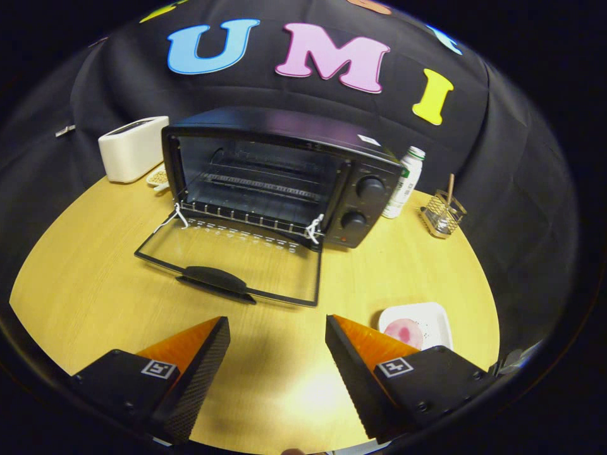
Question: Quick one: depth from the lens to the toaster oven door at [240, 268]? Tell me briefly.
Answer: It's about 0.284 m away.

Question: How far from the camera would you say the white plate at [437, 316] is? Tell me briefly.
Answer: Somewhere near 0.276 m.

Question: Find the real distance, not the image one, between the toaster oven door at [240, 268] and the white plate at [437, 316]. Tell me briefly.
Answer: Looks like 0.348 m.

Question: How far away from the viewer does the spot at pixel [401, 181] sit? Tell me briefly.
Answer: I'd estimate 0.423 m.

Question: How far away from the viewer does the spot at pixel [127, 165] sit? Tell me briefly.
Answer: Its depth is about 0.333 m.

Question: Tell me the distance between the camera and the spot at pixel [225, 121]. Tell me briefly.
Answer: 0.239 m.

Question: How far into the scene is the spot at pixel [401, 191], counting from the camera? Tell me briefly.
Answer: It's about 0.435 m away.

